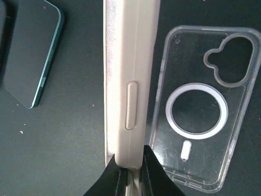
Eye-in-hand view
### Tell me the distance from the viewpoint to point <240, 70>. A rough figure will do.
Depth: 133 millimetres.

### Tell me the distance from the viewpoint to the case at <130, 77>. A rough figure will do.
Depth: 49 millimetres.

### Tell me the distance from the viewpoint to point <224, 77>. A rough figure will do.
Depth: 139 millimetres.

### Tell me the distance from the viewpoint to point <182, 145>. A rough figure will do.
Depth: 163 millimetres.

